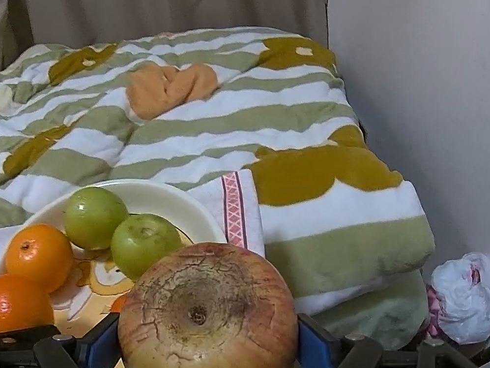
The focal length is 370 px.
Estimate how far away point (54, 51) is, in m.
1.110
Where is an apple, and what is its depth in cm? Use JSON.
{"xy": [208, 330], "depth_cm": 10.9}
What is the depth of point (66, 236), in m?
0.283
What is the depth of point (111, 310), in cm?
25.4
